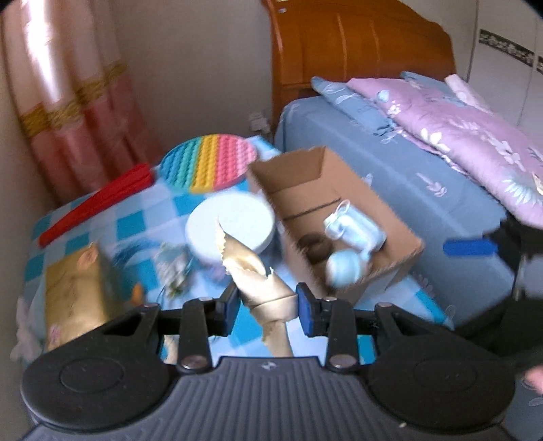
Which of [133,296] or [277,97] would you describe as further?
[277,97]

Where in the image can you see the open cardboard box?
(401, 252)

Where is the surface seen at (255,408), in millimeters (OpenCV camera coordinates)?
(-3, 37, 43)

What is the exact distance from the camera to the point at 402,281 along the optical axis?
296mm

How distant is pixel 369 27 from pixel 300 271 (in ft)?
4.735

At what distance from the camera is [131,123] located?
803mm

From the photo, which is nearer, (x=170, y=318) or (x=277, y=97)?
(x=170, y=318)

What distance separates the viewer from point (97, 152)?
0.478 meters

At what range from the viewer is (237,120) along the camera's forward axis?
1.215 meters

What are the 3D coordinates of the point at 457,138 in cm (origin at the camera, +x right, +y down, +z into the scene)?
(62.3, -29.7, 62.0)

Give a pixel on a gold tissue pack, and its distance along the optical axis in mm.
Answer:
[74,288], 222 mm

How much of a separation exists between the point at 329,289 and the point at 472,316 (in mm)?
557

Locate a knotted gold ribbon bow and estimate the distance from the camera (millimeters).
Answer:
[262, 285], 138 millimeters

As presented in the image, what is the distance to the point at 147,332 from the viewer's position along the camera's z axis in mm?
72

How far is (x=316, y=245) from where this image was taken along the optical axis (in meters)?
0.326

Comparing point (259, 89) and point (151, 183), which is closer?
point (151, 183)

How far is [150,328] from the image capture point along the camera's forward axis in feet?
0.248

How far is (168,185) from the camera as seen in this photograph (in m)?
0.445

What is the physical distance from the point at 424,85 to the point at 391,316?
1317 mm

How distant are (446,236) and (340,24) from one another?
1113 millimetres
